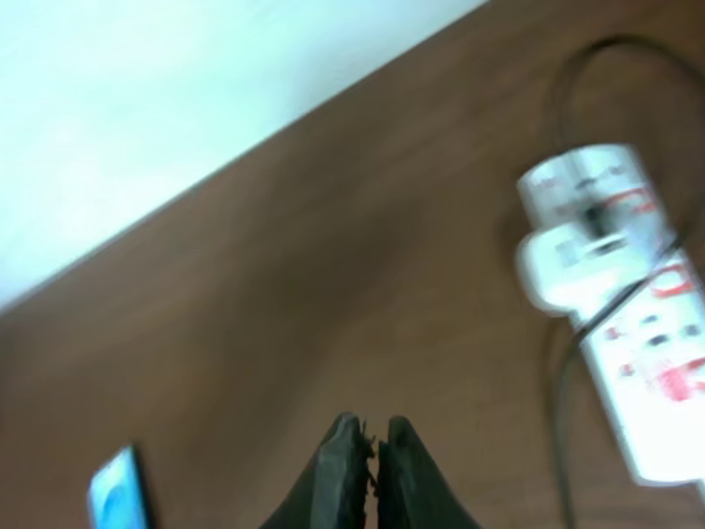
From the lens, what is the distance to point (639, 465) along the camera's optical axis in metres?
0.261

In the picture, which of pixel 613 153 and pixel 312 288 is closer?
pixel 613 153

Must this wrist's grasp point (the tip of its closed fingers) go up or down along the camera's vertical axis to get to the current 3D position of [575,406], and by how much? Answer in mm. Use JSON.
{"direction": "down", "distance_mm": 57}

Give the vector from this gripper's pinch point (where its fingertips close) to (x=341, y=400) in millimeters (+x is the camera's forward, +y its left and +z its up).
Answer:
(297, 13, -77)

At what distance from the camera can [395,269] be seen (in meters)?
0.401

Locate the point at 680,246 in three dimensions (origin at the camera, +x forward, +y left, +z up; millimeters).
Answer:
(292, -210, 12)

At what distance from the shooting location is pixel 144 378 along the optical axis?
1.737 ft

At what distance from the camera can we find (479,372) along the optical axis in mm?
338

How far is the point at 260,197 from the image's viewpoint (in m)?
0.517

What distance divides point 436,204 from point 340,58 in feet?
0.607

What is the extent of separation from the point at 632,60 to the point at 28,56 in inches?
19.22

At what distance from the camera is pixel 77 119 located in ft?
1.573

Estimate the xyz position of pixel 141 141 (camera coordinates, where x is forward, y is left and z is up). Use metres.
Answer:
(0.518, 0.224, 0.131)

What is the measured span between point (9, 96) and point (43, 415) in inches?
15.27

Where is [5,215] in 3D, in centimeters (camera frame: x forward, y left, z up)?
(58.5, 41.4, 5.9)

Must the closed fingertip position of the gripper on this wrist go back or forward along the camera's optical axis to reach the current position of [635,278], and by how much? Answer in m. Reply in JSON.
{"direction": "forward", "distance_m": 0.167}

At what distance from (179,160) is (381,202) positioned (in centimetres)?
26.3

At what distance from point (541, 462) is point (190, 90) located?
44.1 cm

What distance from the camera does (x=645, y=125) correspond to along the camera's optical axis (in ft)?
1.067

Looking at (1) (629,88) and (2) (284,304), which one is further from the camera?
(2) (284,304)

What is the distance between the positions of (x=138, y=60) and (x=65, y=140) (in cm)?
13.5

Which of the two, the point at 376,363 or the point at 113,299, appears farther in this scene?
the point at 113,299

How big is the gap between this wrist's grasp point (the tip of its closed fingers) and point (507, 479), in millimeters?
257

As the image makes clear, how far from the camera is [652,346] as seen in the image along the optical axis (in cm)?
26.3

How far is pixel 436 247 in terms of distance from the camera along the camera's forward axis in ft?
1.266

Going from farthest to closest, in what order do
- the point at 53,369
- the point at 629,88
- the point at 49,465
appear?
1. the point at 53,369
2. the point at 49,465
3. the point at 629,88

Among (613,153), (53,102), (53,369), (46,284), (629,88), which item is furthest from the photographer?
(46,284)
